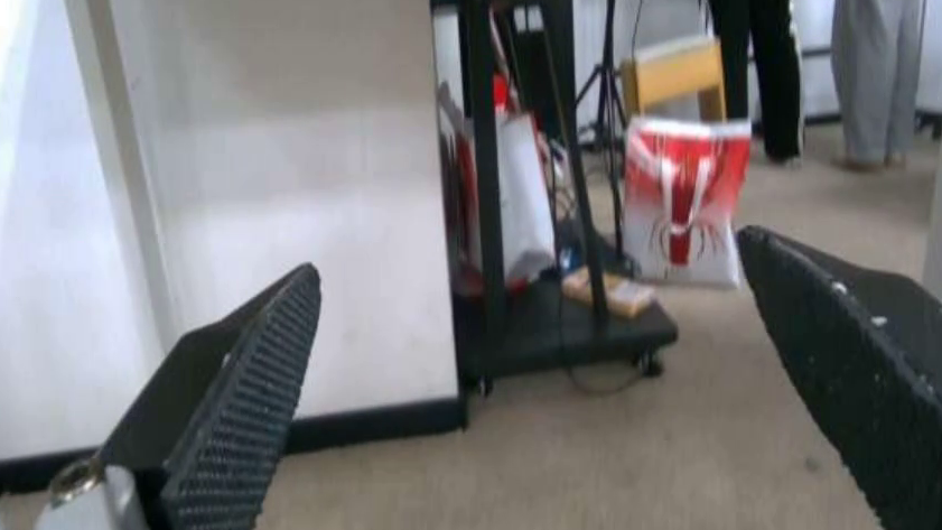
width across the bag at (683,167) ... 0.25 m
